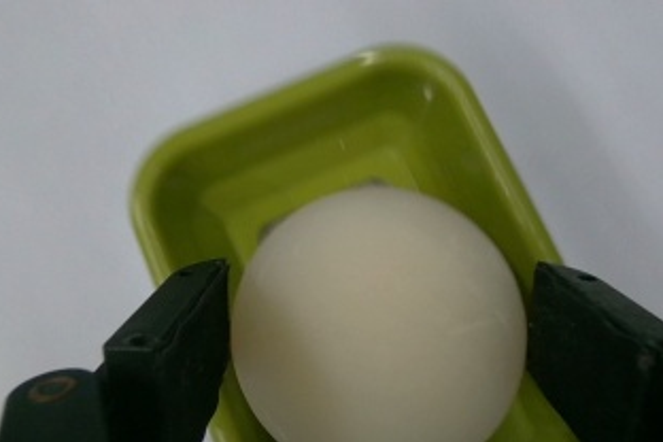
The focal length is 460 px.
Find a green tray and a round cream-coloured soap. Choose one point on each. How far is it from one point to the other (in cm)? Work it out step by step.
Green tray: at (379, 122), depth ≈ 13.7 cm
Round cream-coloured soap: at (379, 330), depth ≈ 9.6 cm
Gap across the image ≈ 5.5 cm
Depth gap = 13.7 − 9.6 = 4.1 cm
Total distance = √(gap across the image² + depth gap²) = √(5.5² + 4.1²) = 6.9 cm
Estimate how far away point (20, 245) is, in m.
0.151
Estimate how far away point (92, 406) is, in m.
0.061
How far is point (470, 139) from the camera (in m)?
0.119
